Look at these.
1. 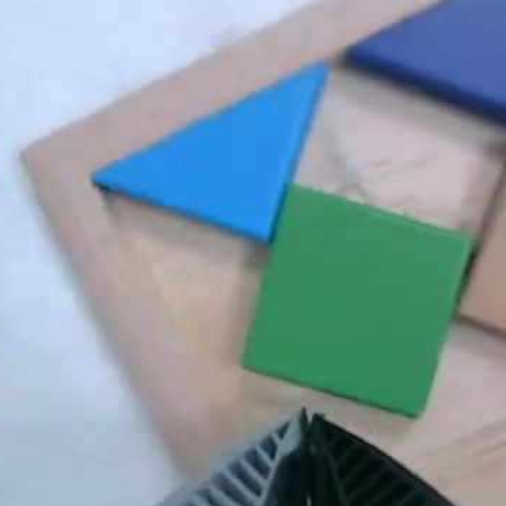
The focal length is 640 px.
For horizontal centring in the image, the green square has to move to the left.
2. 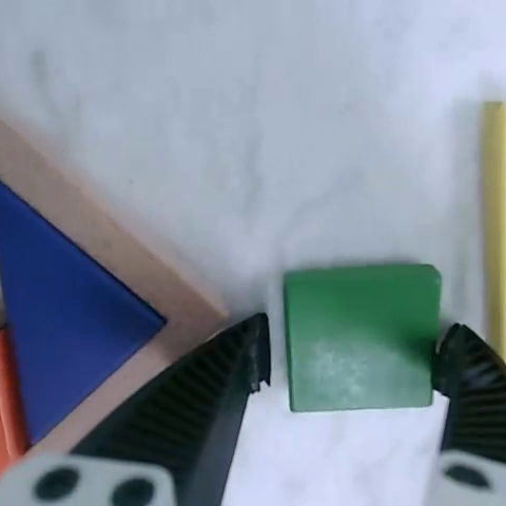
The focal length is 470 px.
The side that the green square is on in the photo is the right.
